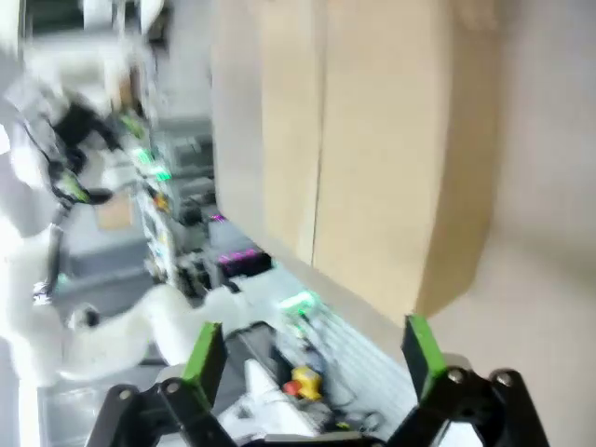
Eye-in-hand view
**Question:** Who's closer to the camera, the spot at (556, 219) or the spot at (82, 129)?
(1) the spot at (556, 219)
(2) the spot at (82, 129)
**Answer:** 1

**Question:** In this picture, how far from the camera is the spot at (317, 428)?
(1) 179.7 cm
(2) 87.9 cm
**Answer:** 2

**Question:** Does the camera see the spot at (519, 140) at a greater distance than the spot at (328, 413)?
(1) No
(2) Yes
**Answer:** 1

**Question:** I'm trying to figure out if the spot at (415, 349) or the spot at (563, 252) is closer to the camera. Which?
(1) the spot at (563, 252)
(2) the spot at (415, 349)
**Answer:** 2

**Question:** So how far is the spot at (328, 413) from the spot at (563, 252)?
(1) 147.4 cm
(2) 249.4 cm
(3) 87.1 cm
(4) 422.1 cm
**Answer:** 3

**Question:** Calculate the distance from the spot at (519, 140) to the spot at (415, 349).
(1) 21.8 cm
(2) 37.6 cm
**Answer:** 1

